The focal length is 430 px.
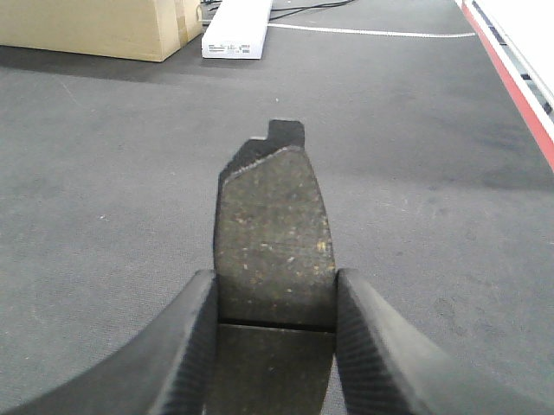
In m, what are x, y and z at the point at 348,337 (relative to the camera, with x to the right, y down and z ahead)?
(0.018, 0.035, 0.104)

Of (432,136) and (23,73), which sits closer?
(432,136)

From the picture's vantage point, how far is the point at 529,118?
787 mm

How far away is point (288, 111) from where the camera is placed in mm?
806

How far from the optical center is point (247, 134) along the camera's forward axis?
0.727m

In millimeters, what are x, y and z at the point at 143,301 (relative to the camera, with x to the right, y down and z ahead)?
(-137, 111, 447)

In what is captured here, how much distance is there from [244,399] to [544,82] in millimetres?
951

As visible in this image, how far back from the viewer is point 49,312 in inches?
17.15

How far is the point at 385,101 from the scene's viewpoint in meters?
0.843

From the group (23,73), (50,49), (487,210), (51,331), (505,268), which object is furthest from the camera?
(50,49)

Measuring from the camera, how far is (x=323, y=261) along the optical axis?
126 mm

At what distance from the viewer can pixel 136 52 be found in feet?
3.251

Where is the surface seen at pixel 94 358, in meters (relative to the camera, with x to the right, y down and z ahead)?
(-0.165, 0.150, 0.395)

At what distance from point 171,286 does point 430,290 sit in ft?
0.914

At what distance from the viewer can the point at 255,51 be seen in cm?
101.2

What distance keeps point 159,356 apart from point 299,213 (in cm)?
6.5

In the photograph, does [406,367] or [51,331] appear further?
[51,331]

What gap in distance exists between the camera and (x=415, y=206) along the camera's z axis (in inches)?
22.76

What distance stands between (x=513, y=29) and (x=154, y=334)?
1.261 metres

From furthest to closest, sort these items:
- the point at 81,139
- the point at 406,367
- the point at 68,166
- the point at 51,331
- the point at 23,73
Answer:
the point at 23,73 > the point at 81,139 > the point at 68,166 > the point at 51,331 > the point at 406,367

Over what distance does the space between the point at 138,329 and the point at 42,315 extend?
102mm

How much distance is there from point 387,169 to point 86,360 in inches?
18.42

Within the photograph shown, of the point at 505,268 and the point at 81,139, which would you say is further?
the point at 81,139
